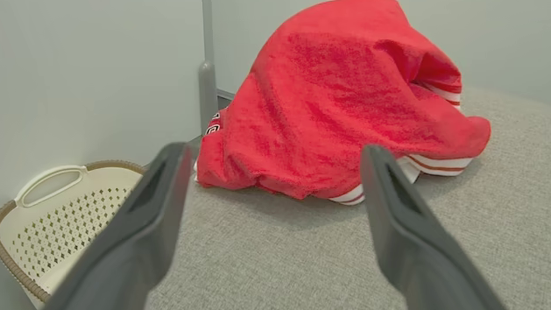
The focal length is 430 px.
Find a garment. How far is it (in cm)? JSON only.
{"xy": [353, 81], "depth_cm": 30.7}
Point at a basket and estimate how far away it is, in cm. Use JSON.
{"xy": [45, 228], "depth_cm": 68.7}
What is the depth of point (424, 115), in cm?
29.7
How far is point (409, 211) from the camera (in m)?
0.085
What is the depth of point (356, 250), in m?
0.283
